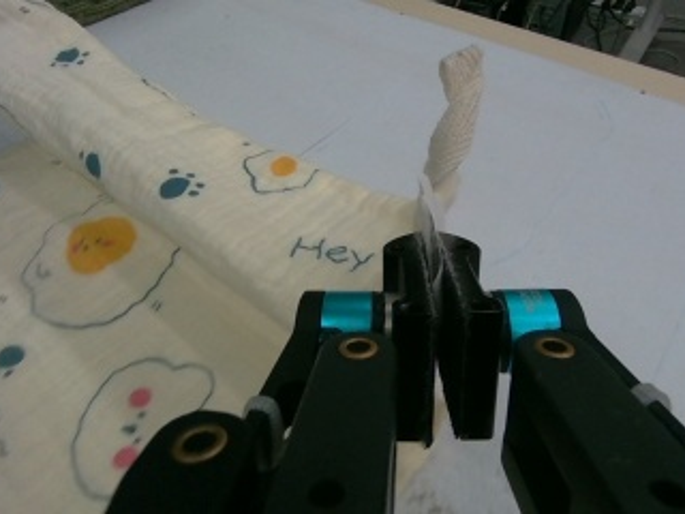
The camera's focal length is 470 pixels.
camera to pixel <285, 69> distance pls
A rough figure will do. Tell me briefly.
Roughly 34 cm from the viewpoint.
camera to pixel <649, 399> distance pls
A rough figure will do. Tell me briefly.
Depth: 6 cm.
Pixel <131, 350> is how far from the camera? A rough figure will do. Tell me briefly.
I'd estimate 20 cm.
